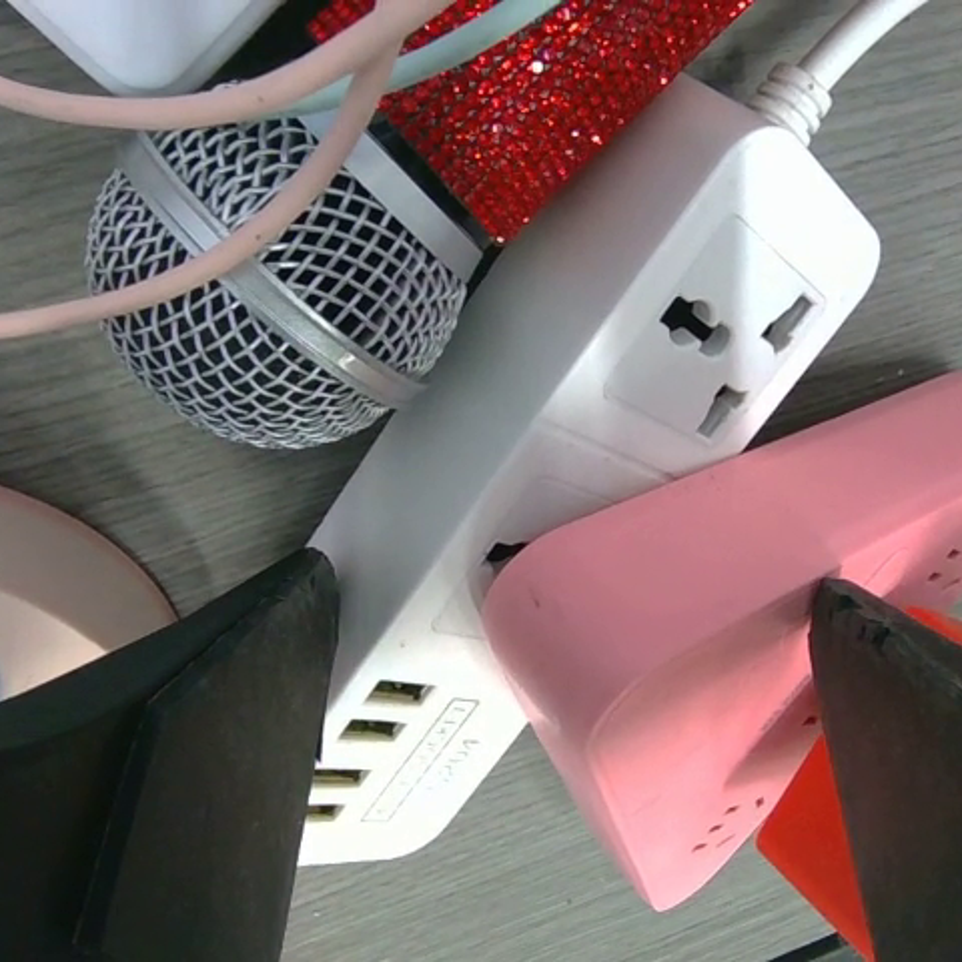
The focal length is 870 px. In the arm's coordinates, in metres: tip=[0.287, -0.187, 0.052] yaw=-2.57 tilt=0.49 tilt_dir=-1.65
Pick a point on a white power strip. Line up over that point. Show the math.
White power strip: pixel (634, 341)
Going straight down, the gripper lands at: (582, 589)
Gap right in the picture ~ 0.008 m
Gap up in the picture ~ 0.044 m
Picture right, in the arm's axes = (cos(yaw), sin(yaw)) = (cos(-2.57), sin(-2.57)) = (-0.841, -0.541)
Picture up, in the arm's axes = (-sin(yaw), cos(yaw)) = (0.541, -0.841)
Move = gap right * picture right + gap up * picture up = 0.008 * (-0.841, -0.541) + 0.044 * (0.541, -0.841) = (0.017, -0.041) m
New position = tip + move = (0.287, -0.187) + (0.017, -0.041) = (0.304, -0.228) m
Length of the move = sqrt(0.017**2 + (-0.041)**2) = 0.044 m
Already lined up (within 0.02 m)? 0.044 >= 0.02, so no
